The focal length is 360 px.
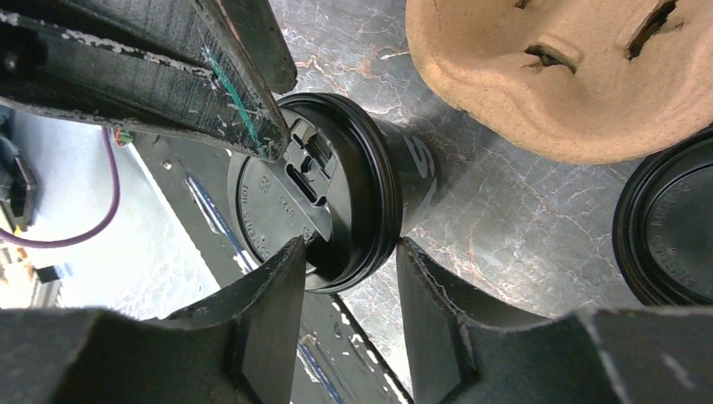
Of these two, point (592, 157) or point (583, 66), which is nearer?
point (592, 157)

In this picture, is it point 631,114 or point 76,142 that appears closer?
point 631,114

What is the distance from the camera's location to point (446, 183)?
0.22 meters

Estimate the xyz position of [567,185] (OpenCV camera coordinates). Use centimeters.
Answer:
(10.9, -0.9, 18.5)

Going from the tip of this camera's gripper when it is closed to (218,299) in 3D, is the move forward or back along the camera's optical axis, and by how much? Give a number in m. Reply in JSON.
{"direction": "back", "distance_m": 0.065}

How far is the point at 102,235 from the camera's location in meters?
0.50

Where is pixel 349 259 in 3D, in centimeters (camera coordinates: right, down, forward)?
(-0.2, 2.1, 13.8)

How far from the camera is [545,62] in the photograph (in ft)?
0.50

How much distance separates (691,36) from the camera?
10.3 cm

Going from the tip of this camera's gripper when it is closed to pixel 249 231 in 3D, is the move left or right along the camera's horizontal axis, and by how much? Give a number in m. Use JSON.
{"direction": "left", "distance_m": 0.047}

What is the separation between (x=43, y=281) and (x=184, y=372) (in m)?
0.79

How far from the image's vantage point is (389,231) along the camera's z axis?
0.14 metres

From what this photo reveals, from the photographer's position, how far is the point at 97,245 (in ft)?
1.70

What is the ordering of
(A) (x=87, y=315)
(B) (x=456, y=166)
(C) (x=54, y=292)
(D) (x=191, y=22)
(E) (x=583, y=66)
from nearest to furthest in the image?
1. (A) (x=87, y=315)
2. (D) (x=191, y=22)
3. (E) (x=583, y=66)
4. (B) (x=456, y=166)
5. (C) (x=54, y=292)

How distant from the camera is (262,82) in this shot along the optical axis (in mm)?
113

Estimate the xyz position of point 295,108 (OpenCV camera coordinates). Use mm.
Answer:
(-24, -38, 146)

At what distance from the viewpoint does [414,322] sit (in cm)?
9.6

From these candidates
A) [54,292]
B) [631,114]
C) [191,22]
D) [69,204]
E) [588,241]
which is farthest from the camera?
[54,292]

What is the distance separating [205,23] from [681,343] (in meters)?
0.11

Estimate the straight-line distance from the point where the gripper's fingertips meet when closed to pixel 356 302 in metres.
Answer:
0.14

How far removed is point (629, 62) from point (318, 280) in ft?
0.48

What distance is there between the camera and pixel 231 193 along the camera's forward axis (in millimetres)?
171

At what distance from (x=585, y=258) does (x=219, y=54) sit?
19.2 centimetres

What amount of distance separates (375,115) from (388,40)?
4.7 centimetres

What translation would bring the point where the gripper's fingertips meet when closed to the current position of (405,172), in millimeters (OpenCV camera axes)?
(25, -31, 15)

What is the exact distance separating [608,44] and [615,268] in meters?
0.11
